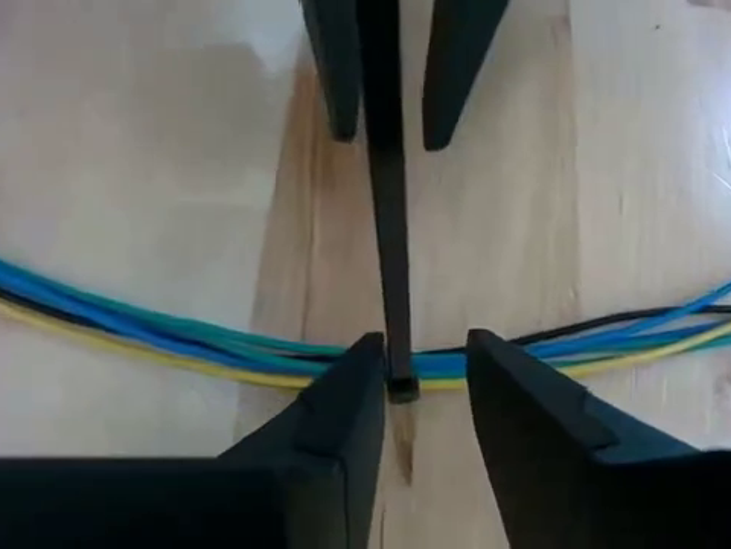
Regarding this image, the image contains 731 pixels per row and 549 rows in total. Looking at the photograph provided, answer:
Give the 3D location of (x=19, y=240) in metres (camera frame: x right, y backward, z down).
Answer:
(-0.095, -0.141, -0.009)

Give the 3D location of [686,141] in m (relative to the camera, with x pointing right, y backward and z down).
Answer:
(0.106, -0.156, -0.044)

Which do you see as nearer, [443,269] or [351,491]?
[351,491]

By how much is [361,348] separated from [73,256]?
94 millimetres

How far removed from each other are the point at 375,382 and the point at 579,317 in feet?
0.271

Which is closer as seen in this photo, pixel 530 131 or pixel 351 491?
pixel 351 491

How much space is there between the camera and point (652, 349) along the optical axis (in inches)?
5.33

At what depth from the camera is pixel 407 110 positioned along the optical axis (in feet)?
0.513

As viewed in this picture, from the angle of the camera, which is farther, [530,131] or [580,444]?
[530,131]

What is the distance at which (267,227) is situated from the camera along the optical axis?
0.144m

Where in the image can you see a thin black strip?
(389, 199)

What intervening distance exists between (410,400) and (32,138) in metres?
0.133

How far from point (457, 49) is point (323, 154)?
0.180ft

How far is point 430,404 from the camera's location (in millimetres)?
130

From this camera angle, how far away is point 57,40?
160mm

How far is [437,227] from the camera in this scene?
145 millimetres

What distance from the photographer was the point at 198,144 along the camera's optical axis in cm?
15.1

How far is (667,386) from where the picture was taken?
5.23 inches
